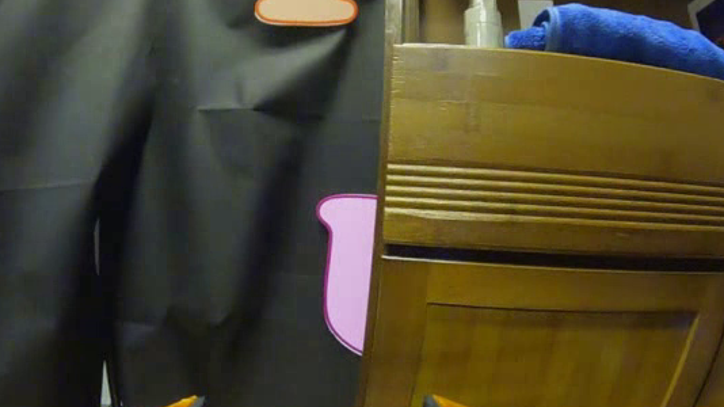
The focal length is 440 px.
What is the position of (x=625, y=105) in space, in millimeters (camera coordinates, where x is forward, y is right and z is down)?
(249, 181, -75)

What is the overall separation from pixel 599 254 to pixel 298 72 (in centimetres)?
53.2

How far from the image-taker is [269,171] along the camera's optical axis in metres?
0.637

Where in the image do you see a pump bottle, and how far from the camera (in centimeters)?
(481, 12), 47.1 centimeters

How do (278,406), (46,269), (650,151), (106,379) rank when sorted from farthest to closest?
(278,406) > (106,379) > (46,269) > (650,151)

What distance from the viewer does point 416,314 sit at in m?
0.277

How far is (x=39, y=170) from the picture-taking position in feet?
1.323

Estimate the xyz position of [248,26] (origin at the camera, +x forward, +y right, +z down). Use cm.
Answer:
(63.5, -17.8, -32.9)

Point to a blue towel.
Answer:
(624, 37)

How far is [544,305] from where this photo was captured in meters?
0.264

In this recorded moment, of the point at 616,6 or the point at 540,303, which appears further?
the point at 616,6

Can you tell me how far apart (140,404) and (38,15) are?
2.154 feet

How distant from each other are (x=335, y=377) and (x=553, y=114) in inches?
23.26

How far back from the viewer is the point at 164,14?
582 millimetres

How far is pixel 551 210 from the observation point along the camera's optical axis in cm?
25.9

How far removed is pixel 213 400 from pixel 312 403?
17.0 centimetres

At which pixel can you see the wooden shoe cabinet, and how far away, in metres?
(536, 118), 0.261 metres

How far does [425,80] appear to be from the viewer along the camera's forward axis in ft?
0.887

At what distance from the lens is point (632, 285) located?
253mm

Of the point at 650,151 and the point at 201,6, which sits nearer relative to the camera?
the point at 650,151
